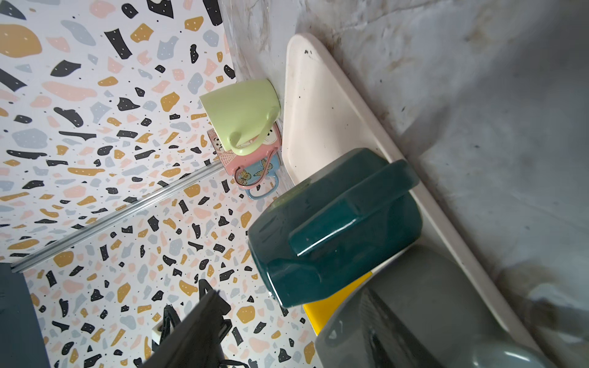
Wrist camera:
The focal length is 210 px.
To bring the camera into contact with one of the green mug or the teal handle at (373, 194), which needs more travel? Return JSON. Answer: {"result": "the green mug"}
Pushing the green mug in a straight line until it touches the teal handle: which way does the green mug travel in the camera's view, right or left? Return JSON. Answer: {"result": "right"}
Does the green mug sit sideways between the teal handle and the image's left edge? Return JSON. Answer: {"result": "yes"}
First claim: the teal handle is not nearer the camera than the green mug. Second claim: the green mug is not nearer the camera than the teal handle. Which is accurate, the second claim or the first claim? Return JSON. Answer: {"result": "the second claim"}
